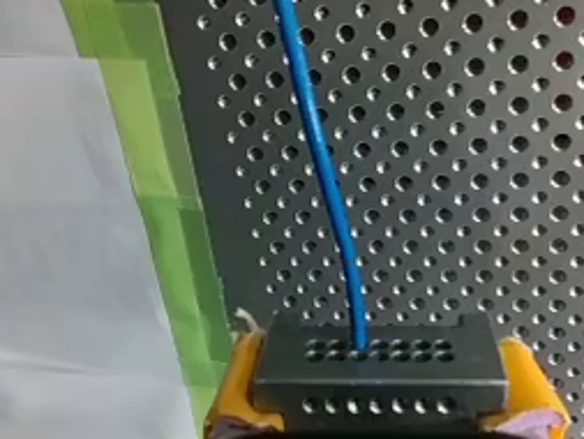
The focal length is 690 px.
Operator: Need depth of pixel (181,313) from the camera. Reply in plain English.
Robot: Roughly 46.5 cm.
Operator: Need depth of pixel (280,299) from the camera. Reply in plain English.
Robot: Roughly 43.5 cm.
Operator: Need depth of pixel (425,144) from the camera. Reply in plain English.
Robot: Roughly 35.4 cm.
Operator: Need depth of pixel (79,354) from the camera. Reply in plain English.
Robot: Roughly 52.7 cm.
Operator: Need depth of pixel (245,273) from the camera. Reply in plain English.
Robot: Roughly 43.3 cm.
